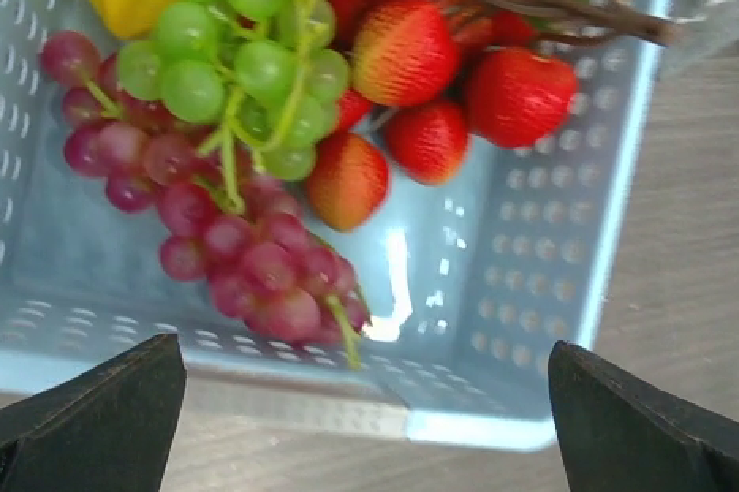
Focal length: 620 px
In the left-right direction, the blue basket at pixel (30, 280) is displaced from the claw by 0.128 m to the left.
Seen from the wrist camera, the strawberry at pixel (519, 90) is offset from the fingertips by 0.054 m to the right.
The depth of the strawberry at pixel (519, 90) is 0.221 m.
